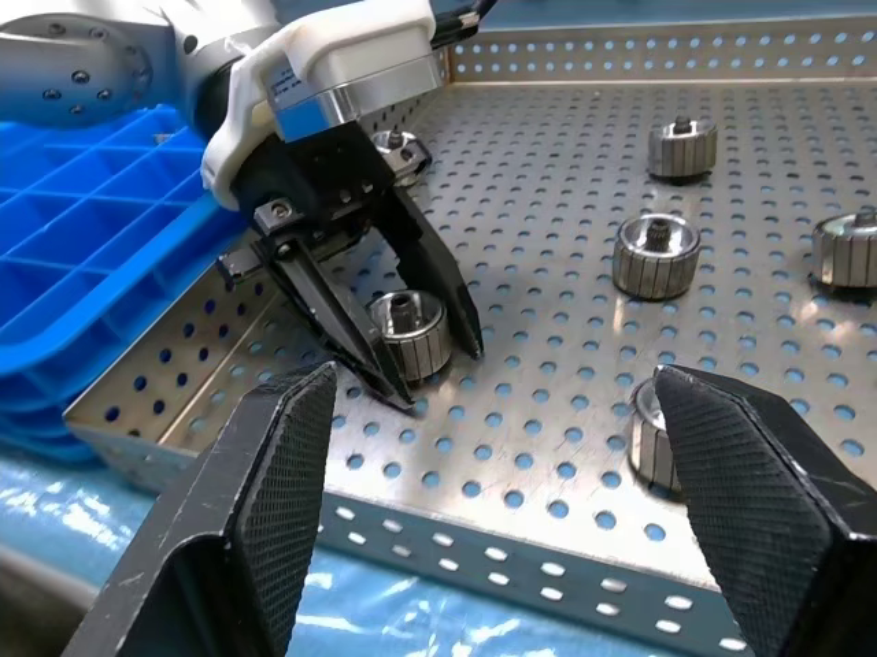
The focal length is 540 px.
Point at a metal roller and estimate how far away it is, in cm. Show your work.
Pixel: (409, 318)
Endpoints: (396, 291), (438, 368)
Size in pixels = √((438 − 396)² + (368 − 291)²) = 88 px
Physical size ≈ 3.7 cm
Depth = focal length × physical size / size in pixels = 540 × 3.7 / 88 = 22.7 cm
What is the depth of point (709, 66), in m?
0.398
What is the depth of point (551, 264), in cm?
26.7
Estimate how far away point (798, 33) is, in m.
0.374
